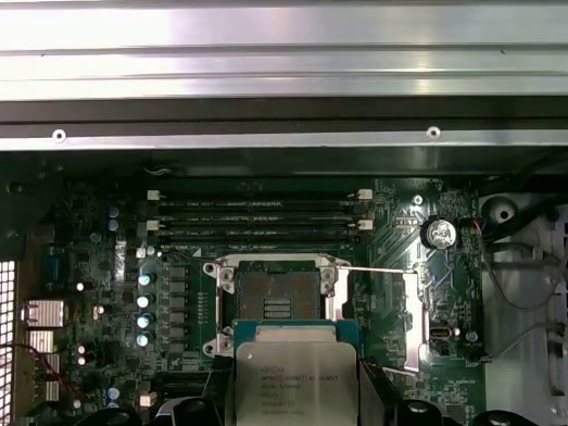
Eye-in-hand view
[request] Of the surface at 263,91 and the cpu near 298,389, which one is farther from the camera?
[reply] The surface at 263,91 is the farther one.
[request] closer one? the surface at 67,107 / the surface at 537,402
[reply] The surface at 67,107 sits closer.
[request] I need the depth offset of the surface at 469,220 relative to the surface at 470,120, please. A rough figure will do.
[reply] The surface at 469,220 sits 145mm further back.
[request] Give me the depth of the surface at 383,340. A rough figure will do.
[reply] Depth: 301mm.
[request] What depth would a depth sensor at the camera report for the surface at 95,288? A rough figure will do.
[reply] The surface at 95,288 sits about 299mm away.
